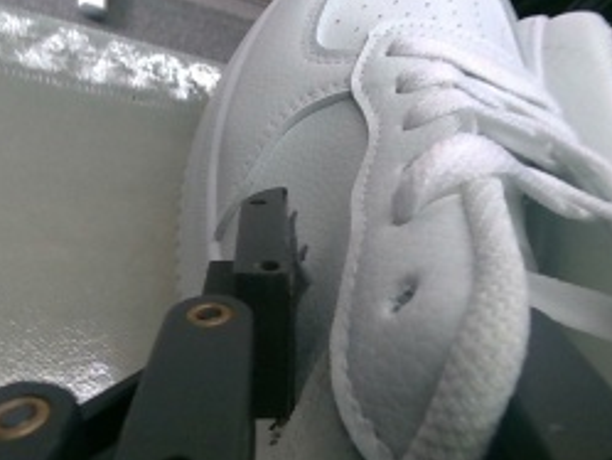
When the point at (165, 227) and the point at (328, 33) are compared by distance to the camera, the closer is the point at (328, 33).
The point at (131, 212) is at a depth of 18.2 centimetres.
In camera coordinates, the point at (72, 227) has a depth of 16.9 centimetres.
